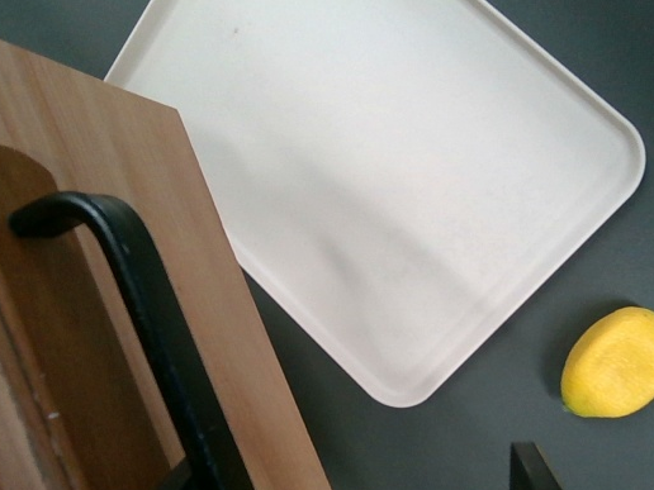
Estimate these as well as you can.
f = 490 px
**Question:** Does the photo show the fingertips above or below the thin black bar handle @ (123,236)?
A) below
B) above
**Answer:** A

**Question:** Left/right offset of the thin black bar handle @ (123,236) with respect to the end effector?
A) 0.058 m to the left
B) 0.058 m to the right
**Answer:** A

